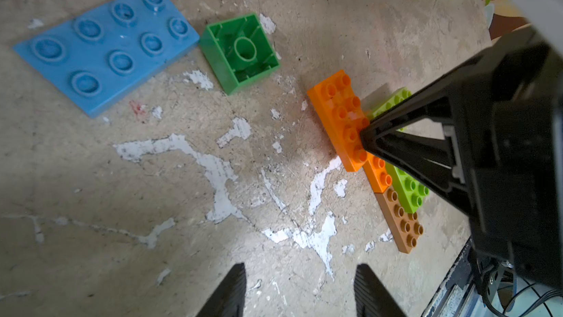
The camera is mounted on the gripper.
Query: Would you be wrong to say the blue brick near (102, 53) is in neither the centre nor the left of the picture? Return JSON.
Result: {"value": "yes"}
Query: The gripper is over the orange brick near (336, 104) and must go to the blue brick near (102, 53). Which way across the image should it move, right or left? Return JSON.
Result: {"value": "left"}
Query: In a nearest-first ordering of the blue brick near (102, 53) and the orange brick near (336, 104) by distance from the camera, would placing the orange brick near (336, 104) second be wrong or correct? Return JSON.
Result: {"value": "correct"}
Query: If the gripper traveled in a straight line from the camera to each object, which trip would be longer, the blue brick near (102, 53) or the orange brick near (336, 104)? Return JSON.
Result: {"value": "the orange brick"}
